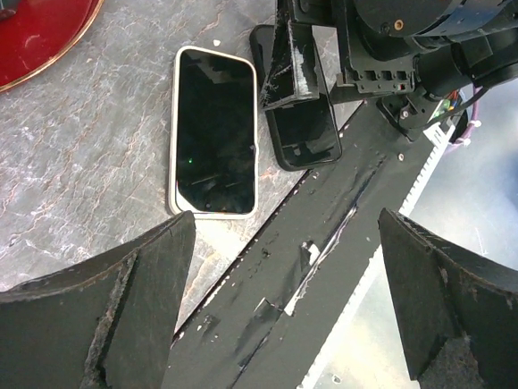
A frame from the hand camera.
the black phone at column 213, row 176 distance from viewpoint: 29cm
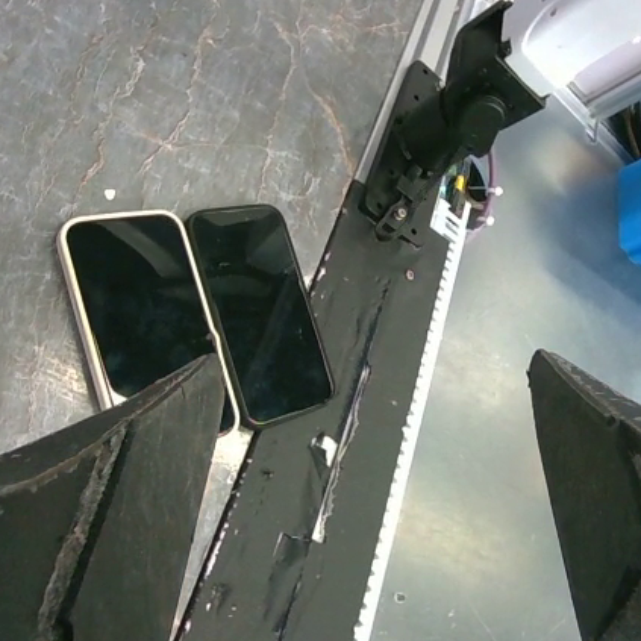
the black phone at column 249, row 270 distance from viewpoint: 41cm
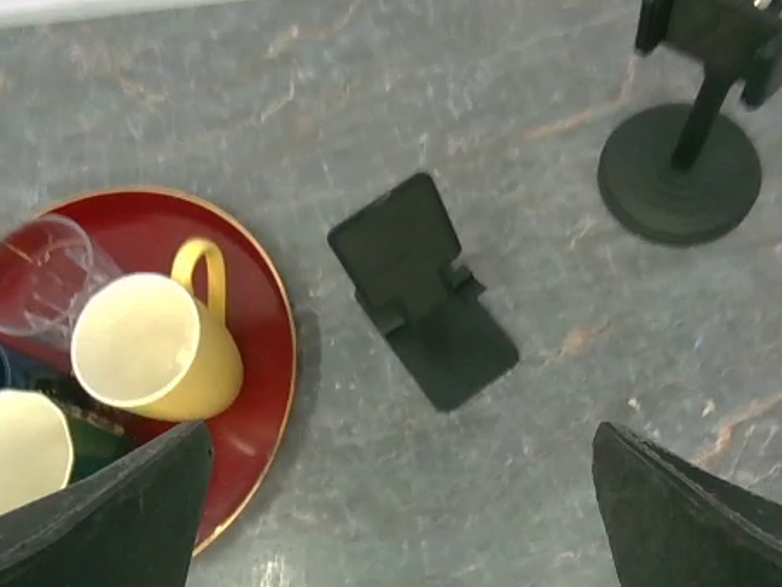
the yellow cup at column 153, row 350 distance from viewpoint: 40cm
